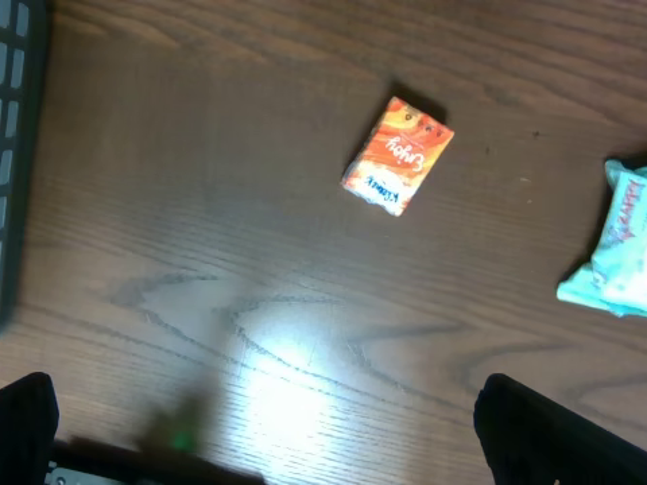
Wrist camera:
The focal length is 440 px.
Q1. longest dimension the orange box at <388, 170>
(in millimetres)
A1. 74 millimetres.

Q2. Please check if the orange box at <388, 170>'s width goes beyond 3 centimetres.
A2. Yes.

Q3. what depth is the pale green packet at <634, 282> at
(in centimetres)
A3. 32.9 centimetres.

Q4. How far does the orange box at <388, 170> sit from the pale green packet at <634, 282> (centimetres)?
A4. 20.8 centimetres.

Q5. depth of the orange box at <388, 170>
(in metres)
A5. 0.320 metres.

